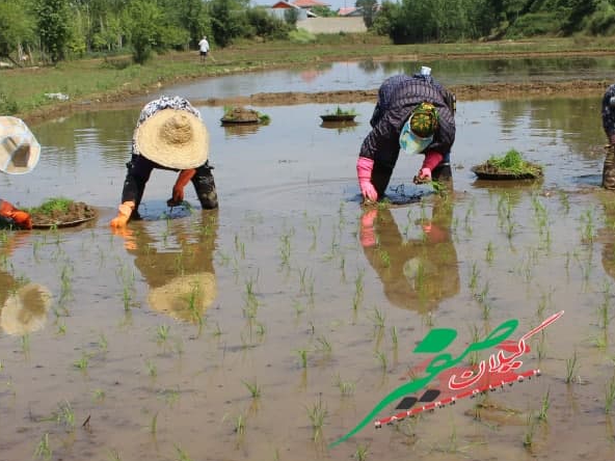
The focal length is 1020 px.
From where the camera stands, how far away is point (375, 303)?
5.87 meters

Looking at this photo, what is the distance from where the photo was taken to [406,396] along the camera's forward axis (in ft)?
14.3

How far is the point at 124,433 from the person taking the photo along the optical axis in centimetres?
417

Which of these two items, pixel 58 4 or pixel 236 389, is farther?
pixel 58 4

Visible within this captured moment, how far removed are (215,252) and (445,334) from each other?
2.71 m

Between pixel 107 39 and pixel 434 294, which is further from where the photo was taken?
pixel 107 39

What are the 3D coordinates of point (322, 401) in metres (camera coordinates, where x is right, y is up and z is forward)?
(0.07, -0.74, 4.38)

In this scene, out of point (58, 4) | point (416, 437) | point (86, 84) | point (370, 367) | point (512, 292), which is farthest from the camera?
point (58, 4)

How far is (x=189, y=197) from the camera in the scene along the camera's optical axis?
32.5 ft

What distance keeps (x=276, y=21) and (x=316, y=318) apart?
57885 millimetres

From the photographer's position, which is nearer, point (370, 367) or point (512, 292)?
point (370, 367)

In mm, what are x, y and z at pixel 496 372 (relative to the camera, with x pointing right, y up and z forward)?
(846, -636, 4505)

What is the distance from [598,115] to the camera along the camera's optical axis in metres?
15.3

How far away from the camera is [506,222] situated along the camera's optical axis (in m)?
7.84

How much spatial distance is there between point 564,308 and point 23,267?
3.81 m

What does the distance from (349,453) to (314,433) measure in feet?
0.77

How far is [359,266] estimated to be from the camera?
22.2ft

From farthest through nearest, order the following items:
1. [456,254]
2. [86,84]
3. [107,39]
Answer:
[107,39]
[86,84]
[456,254]

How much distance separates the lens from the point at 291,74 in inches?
1295

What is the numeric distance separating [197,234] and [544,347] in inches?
151

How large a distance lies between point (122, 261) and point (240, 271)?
3.12 ft

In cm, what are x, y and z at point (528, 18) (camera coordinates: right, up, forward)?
(1238, 1190, 5697)

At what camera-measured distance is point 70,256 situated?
748cm
